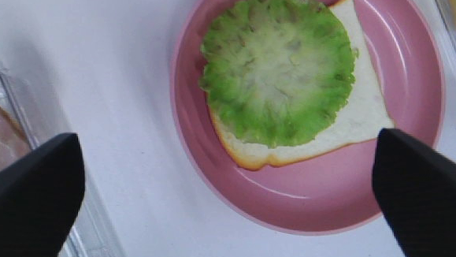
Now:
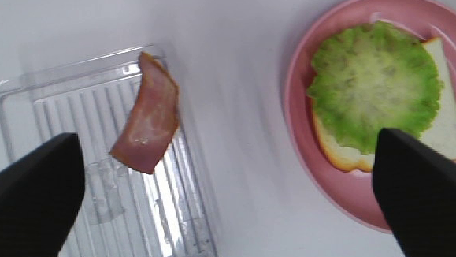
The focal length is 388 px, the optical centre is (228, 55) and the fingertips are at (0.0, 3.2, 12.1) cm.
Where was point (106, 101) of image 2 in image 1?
out of view
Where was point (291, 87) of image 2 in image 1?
[184, 80]
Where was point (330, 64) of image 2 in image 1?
[223, 46]
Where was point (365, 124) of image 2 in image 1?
[270, 111]
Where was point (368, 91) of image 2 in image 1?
[271, 73]
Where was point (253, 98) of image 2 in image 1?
[143, 99]
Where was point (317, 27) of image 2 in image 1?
[207, 1]
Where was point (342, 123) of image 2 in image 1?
[244, 115]
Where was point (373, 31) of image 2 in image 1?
[270, 0]
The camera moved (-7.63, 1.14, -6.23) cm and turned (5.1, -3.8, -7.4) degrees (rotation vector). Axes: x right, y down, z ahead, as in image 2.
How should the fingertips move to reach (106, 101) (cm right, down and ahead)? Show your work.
Match in image 1: out of view, so can't triangulate
Depth by eye ≈ 35.2 cm
Right of the camera = (x - centre x) · depth / focal length = (106 - 228) · 35.2 / 388 = -11.1 cm
Down from the camera = (y - centre y) · depth / focal length = (101 - 55) · 35.2 / 388 = 4.2 cm
From the fingertips = (right, down, depth) - fingertips = (-11.1, 4.2, 35.2) - (0.0, 3.2, 12.1) = (-11.1, 1.0, 23.1) cm
Would closing now pinch that exact spot? no
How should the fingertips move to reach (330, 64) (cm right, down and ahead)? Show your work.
Match in image 1: (223, 46)
Lens distortion: small
Corrected for the turn = (223, 46) rotated by (-5.1, 3.8, 7.4) degrees = (248, 82)
Parallax in x = 248 - 330 = -82 px
Pixels from centre = 248 - 228 = 20 px
Depth = (focal length · move right - pixels from centre · move ahead) / parallax = (388 · (-7.63) - 20 · (-6.23)) / (-82) = (-2960.44 - (-124.6)) / (-82) = -2835.84 / (-82) = 34.6 cm
Right of the camera = (x - centre x) · depth / focal length = (330 - 228) · 34.6 / 388 = 9.1 cm
Down from the camera = (y - centre y) · depth / focal length = (64 - 55) · 34.6 / 388 = 0.8 cm
From the fingertips = (right, down, depth) - fingertips = (9.1, 0.8, 34.6) - (0.0, 3.2, 12.1) = (9.1, -2.4, 22.5) cm
Would closing now pinch that exact spot? no
